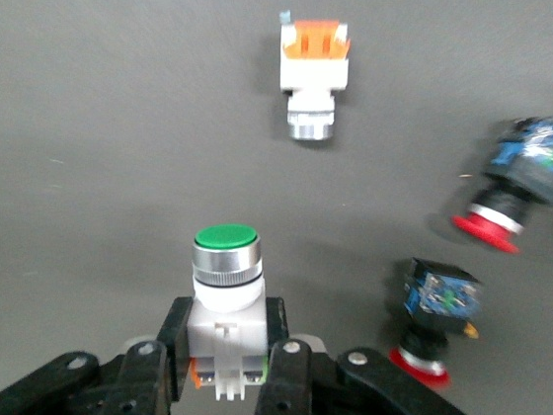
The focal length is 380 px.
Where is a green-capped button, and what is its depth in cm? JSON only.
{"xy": [223, 236], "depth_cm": 15.0}
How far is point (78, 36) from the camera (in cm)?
23.9
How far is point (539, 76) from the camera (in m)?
0.233
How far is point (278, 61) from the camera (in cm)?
23.8
